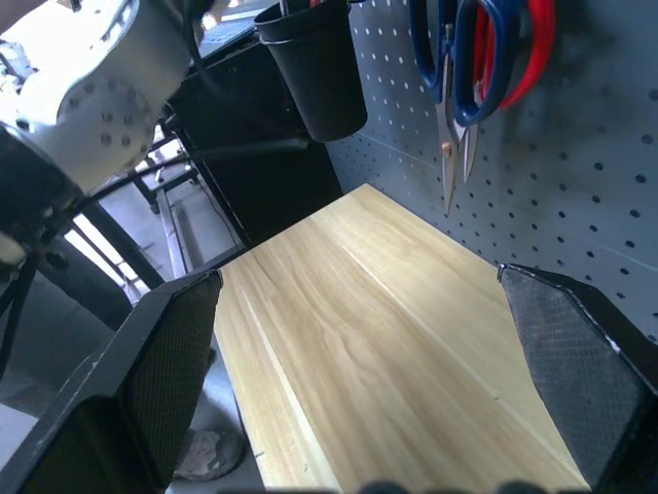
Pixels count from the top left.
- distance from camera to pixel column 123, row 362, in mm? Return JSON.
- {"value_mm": 64}
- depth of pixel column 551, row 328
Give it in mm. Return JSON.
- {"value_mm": 82}
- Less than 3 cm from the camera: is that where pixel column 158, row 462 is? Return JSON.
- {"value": false}
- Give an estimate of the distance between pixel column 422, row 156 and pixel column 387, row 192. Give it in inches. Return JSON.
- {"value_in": 6.0}
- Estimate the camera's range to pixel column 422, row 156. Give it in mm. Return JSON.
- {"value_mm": 401}
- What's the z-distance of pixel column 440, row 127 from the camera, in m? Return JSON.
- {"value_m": 0.291}
